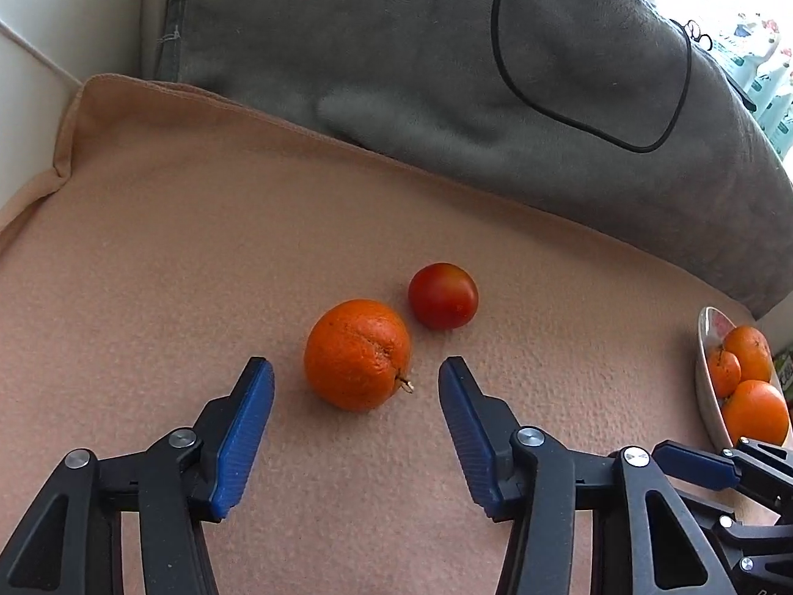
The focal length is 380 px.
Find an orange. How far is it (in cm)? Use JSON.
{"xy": [358, 348], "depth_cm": 11.8}
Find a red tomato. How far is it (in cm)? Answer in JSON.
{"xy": [443, 299], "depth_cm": 15.9}
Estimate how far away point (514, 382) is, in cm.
16.3
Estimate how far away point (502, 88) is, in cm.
18.8
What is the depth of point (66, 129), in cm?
15.3
